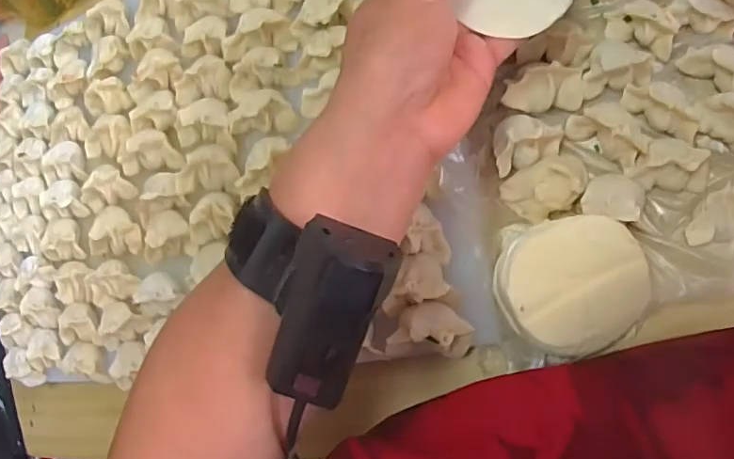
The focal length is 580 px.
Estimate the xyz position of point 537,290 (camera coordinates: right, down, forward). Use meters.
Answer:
(0.088, 0.033, 0.295)

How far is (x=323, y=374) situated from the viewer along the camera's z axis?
0.22 meters

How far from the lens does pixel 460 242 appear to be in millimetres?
326

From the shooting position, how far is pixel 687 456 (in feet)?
0.59

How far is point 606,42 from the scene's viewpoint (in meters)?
0.31

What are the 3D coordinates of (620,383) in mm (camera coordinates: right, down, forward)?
(103, 68, 223)

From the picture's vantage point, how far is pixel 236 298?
249 millimetres

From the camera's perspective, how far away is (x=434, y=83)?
9.64 inches

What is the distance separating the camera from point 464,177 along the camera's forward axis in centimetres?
32.2

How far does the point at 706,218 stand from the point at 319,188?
21.5 centimetres

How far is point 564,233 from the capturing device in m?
0.29

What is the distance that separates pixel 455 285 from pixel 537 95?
0.395ft

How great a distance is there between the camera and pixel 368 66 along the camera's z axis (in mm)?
240

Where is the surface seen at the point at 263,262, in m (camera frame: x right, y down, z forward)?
(-0.044, 0.014, 0.244)
